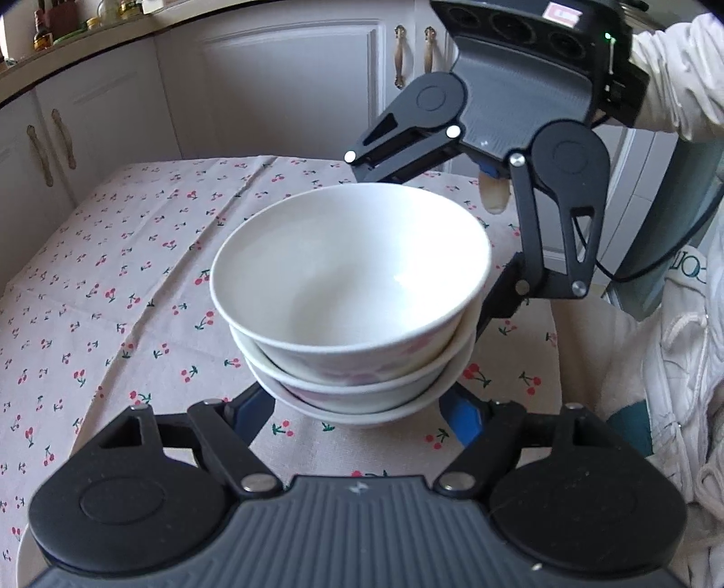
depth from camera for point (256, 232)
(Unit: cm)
14.8 cm
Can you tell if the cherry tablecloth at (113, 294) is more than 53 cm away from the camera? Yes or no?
no
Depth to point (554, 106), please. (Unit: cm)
12.3 cm
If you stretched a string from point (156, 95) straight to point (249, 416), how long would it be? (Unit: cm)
91.5 cm
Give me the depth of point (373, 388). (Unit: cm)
10.0 cm
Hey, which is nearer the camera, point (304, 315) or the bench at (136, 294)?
point (304, 315)
